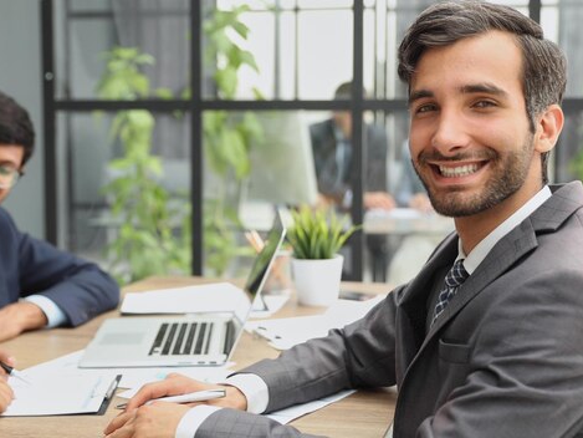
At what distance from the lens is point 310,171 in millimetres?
4149

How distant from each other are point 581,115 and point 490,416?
288cm

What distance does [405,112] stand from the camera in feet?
12.7

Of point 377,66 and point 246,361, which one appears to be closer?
point 246,361

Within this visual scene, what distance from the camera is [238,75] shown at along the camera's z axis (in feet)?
13.2

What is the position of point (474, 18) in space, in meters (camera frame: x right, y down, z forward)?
(0.28, -0.31, 1.33)

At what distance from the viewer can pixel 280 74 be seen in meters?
4.01

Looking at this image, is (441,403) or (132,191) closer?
(441,403)

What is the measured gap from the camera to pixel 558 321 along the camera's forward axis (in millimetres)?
1116

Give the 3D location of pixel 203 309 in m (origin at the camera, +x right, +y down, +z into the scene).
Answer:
(-0.25, 0.26, 2.42)

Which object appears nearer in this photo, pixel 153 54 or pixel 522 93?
pixel 522 93

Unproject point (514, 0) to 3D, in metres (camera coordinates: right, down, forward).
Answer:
(0.97, -0.95, 3.71)

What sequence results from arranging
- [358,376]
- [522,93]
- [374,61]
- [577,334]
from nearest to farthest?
[577,334] < [522,93] < [358,376] < [374,61]

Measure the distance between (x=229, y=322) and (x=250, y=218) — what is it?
79.8 inches

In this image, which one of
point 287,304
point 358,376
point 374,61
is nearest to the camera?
point 358,376

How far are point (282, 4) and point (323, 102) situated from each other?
0.50m

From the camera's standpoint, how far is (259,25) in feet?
13.1

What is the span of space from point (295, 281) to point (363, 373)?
81cm

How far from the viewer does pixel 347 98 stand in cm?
391

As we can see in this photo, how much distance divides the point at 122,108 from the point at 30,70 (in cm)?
83

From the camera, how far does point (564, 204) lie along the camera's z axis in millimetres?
1299

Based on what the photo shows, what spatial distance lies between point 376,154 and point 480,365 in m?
2.89

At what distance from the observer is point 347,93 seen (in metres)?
3.92
